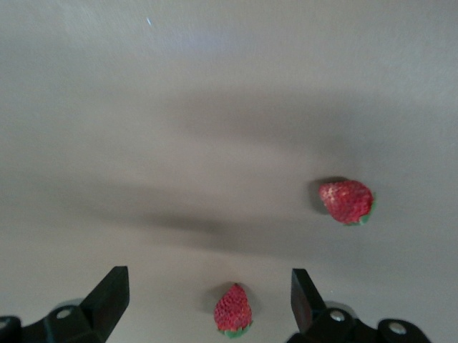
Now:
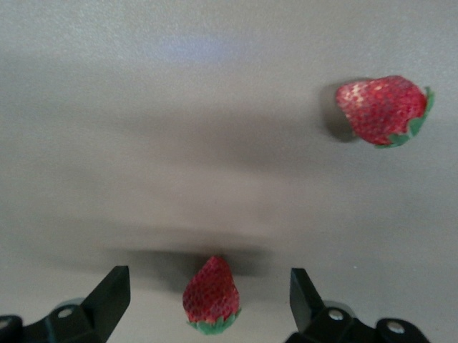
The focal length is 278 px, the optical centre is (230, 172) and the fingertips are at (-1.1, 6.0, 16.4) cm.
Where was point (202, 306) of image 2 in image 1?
[228, 320]
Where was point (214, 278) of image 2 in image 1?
[235, 302]
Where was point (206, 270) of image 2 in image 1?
[230, 296]
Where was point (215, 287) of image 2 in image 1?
[236, 308]
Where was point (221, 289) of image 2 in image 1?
[240, 309]
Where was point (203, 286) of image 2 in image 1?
[228, 307]
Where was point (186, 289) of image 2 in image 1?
[216, 309]
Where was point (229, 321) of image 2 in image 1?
[245, 329]
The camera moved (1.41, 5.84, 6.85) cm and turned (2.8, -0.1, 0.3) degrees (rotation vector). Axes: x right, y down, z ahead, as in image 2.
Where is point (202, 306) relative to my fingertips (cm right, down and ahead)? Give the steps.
In image 1: (228, 320)
Lens distortion: small
With the camera's turn undone = (228, 320) rotated by (-2.8, 0.1, -0.3) degrees = (229, 338)
Shift in y = 338 − 306 = 32 px
Pixels from centre = 338 − 172 = 166 px
Depth = (focal length × move down − pixels from centre × move ahead) / shift = (278 × 5.84 − 166 × 6.85) / 32 = (1623.52 − 1137.1) / 32 = 486.42 / 32 = 15.2 cm
Right of the camera = (x − centre x) × depth / focal length = (202 − 230) × 15.2 / 278 = -1.5 cm
Down from the camera = (y − centre y) × depth / focal length = (306 − 172) × 15.2 / 278 = 7.3 cm
From the fingertips = (right, down, depth) − fingertips = (-1.5, 7.3, 15.2) − (-1.1, 6.0, 16.4) = (-0.4, 1.3, -1.2) cm
If I closed now, would that point be between the fingertips? maybe
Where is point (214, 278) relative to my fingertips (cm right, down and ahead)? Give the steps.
In image 1: (235, 302)
Lens distortion: small
With the camera's turn undone = (235, 302) rotated by (-2.8, 0.1, -0.3) degrees = (236, 319)
Shift in y = 319 − 278 = 41 px
Pixels from centre = 319 − 172 = 147 px
Depth = (focal length × move down − pixels from centre × move ahead) / shift = (278 × 5.84 − 147 × 6.85) / 41 = (1623.52 − 1006.95) / 41 = 616.57 / 41 = 15.0 cm
Right of the camera = (x − centre x) × depth / focal length = (214 − 230) × 15.0 / 278 = -0.9 cm
Down from the camera = (y − centre y) × depth / focal length = (278 − 172) × 15.0 / 278 = 5.7 cm
From the fingertips = (right, down, depth) − fingertips = (-0.9, 5.7, 15.0) − (-1.1, 6.0, 16.4) = (0.2, -0.3, -1.4) cm
If I closed now, would that point be between the fingertips? yes
